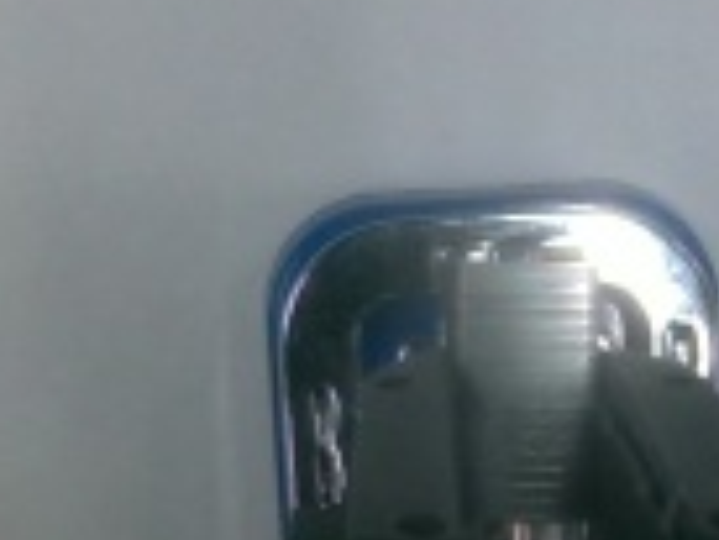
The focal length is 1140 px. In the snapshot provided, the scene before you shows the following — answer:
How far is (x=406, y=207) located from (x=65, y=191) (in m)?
0.046

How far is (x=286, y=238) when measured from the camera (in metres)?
0.154

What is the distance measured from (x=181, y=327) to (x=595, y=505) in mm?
73

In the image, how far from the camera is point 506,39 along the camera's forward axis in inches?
6.03

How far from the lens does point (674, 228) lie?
0.466 feet

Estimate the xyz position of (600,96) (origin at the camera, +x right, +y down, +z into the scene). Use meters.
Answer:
(0.032, -0.023, 0.152)

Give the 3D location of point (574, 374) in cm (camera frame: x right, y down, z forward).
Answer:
(2.0, 1.0, 10.2)

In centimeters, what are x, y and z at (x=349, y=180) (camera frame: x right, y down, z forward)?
(-0.1, -1.2, 15.4)

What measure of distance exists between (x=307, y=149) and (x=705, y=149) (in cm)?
5.3

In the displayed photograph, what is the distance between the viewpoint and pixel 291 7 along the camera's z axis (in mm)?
155

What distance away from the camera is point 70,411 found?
0.154m

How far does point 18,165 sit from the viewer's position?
0.511ft

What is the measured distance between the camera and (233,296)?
154 mm

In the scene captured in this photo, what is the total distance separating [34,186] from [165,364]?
29 mm

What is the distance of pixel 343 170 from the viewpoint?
0.154 m

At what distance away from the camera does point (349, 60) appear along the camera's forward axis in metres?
0.154

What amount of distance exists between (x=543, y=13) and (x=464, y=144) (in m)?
0.020

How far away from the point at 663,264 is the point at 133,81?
0.074 meters
